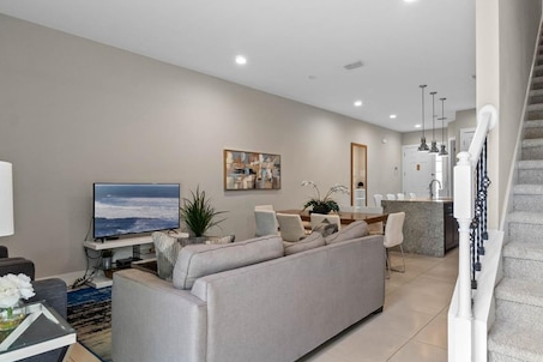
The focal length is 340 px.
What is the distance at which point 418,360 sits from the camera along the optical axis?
2216 mm

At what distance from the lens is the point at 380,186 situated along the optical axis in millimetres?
9846

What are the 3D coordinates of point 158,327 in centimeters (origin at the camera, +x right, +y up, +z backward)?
(-59, -78, -183)

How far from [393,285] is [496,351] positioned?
2287 millimetres

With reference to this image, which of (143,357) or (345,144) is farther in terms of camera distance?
(345,144)

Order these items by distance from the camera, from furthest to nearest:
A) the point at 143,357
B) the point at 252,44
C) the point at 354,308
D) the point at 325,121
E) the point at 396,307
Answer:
the point at 325,121, the point at 252,44, the point at 396,307, the point at 354,308, the point at 143,357

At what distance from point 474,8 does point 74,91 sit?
4.53m

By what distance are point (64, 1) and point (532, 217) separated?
4427mm

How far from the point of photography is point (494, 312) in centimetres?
177

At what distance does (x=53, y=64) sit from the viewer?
13.3 ft

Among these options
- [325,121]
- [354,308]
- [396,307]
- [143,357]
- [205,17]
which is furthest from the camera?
[325,121]

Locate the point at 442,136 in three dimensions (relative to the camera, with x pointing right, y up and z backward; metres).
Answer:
(5.26, 1.37, -10.05)

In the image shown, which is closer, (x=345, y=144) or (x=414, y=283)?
(x=414, y=283)

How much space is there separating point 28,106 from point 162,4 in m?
1.86

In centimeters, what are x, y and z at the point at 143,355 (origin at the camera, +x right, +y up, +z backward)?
(-71, -98, -194)

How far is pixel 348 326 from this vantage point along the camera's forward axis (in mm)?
2595

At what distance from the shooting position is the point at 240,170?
6019 millimetres

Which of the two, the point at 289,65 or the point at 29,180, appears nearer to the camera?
the point at 29,180

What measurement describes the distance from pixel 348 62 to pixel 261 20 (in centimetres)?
171

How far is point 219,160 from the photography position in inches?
225

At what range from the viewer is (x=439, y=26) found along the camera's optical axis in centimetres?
376

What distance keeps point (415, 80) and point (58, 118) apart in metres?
5.30

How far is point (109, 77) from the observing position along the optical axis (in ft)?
14.7
